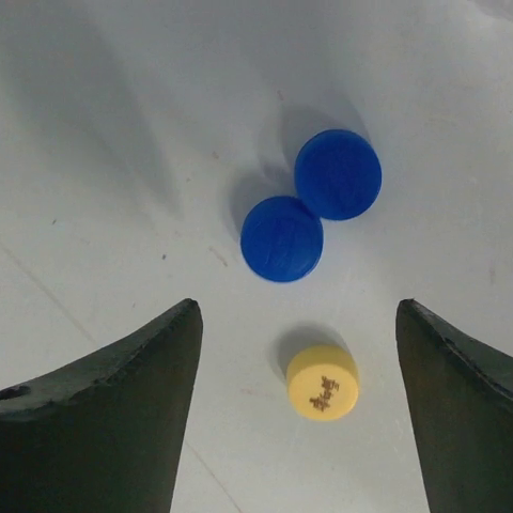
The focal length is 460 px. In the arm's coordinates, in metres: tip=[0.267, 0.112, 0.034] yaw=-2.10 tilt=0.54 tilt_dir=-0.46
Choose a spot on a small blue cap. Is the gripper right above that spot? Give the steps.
Small blue cap: pixel (281, 239)
Going straight down, the gripper lands at: (300, 286)
Gap right in the image ≈ -0.007 m
Gap up in the image ≈ 0.017 m
Image right, in the arm's axes = (cos(yaw), sin(yaw)) = (cos(-2.10), sin(-2.10)) = (-0.505, -0.863)
Image up, in the arm's axes = (-sin(yaw), cos(yaw)) = (0.863, -0.505)
Move = gap right * image right + gap up * image up = -0.007 * (-0.505, -0.863) + 0.017 * (0.863, -0.505) = (0.018, -0.003) m
Target = tip + move = (0.267, 0.112) + (0.018, -0.003) = (0.285, 0.109) m
Distance to move = sqrt(0.018^2 + (-0.003)^2) = 0.018 m
Lined up (within 0.02 m)? 0.018 < 0.02, so yes
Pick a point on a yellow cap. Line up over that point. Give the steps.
Yellow cap: pixel (323, 373)
Going straight down, the gripper lands at: (300, 286)
Gap right in the image ≈ 0.008 m
Gap up in the image ≈ -0.038 m
Image right, in the arm's axes = (cos(yaw), sin(yaw)) = (cos(-2.10), sin(-2.10)) = (-0.505, -0.863)
Image up, in the arm's axes = (-sin(yaw), cos(yaw)) = (0.863, -0.505)
Move = gap right * image right + gap up * image up = 0.008 * (-0.505, -0.863) + (-0.038) * (0.863, -0.505) = (-0.037, 0.012) m
Target = tip + move = (0.267, 0.112) + (-0.037, 0.012) = (0.230, 0.124) m
Distance to move = sqrt((-0.037)^2 + 0.012^2) = 0.039 m
Lined up before moving (within 0.02 m)? 0.039 >= 0.02, so no
